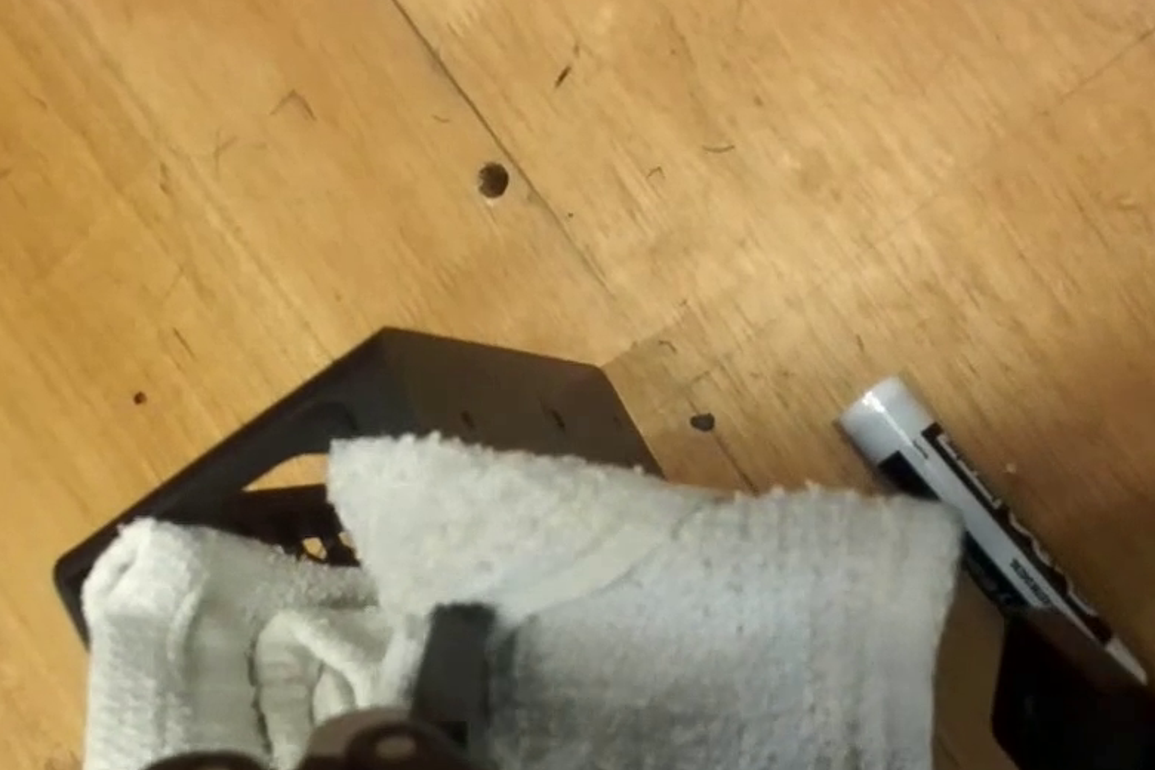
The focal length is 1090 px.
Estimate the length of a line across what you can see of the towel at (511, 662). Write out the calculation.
Physical span ~ 13.7 cm
Opposite edges: (89, 627), (932, 697)
Span in the image = sqrt((932 - 89)**2 + (697 - 627)**2) = 846 px
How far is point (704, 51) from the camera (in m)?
0.28
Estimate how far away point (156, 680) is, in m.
0.19
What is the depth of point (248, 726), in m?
0.20
